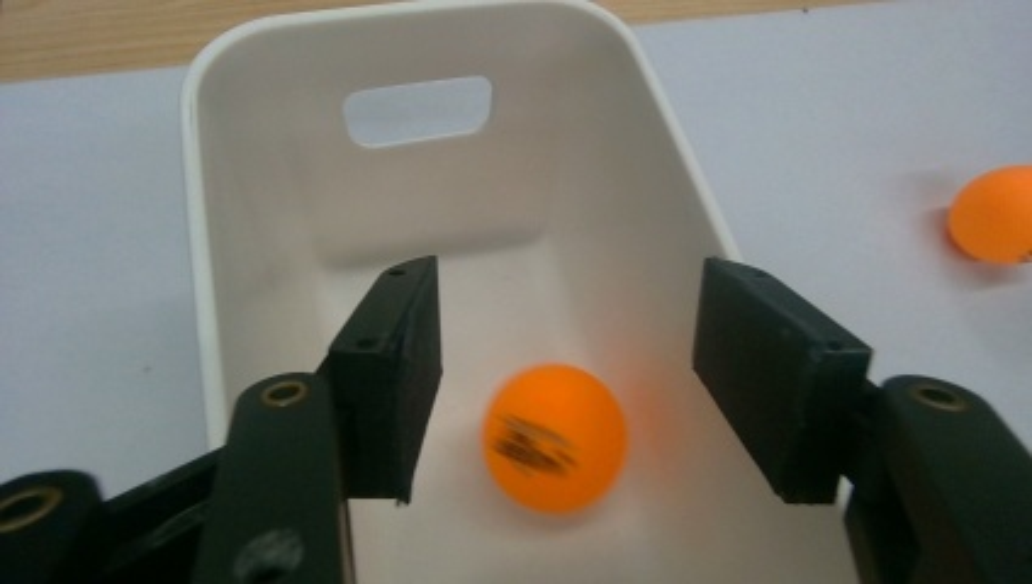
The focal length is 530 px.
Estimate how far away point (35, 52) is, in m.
0.239
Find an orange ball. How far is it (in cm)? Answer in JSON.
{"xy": [991, 212], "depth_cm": 20.9}
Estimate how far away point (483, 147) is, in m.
0.162
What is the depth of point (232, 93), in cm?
11.4
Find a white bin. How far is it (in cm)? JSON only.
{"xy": [556, 200], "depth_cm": 18.3}
